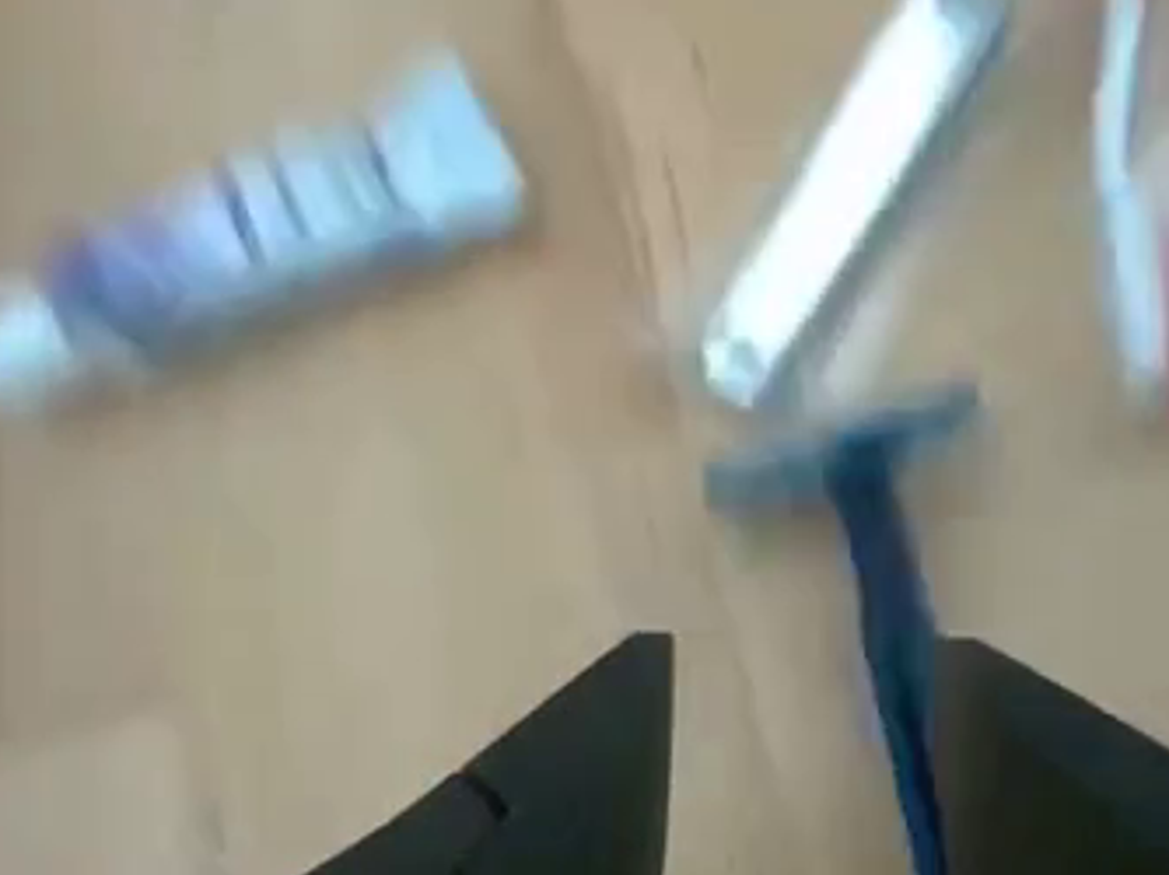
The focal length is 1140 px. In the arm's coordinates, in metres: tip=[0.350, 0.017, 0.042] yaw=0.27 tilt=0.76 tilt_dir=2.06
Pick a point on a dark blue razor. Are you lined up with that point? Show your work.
Dark blue razor: at (883, 628)
Where the gripper would land, going straight down: (867, 755)
Error right in the image ≈ 0.004 m
Error up in the image ≈ 0.017 m
Image right, in the arm's axes = (cos(yaw), sin(yaw)) = (cos(0.27), sin(0.27)) = (0.964, 0.267)
Image up, in the arm's axes = (-sin(yaw), cos(yaw)) = (-0.267, 0.964)
Move = error right × image right + error up × image up = 0.004 × (0.964, 0.267) + 0.017 × (-0.267, 0.964) = (-0.001, 0.017) m
Goal = tip + move = (0.350, 0.017) + (-0.001, 0.017) = (0.349, 0.034) m
Distance to move = √((-0.001)² + 0.017²) = 0.017 m
Lined up (within 0.02 m)? 0.017 < 0.02, so yes
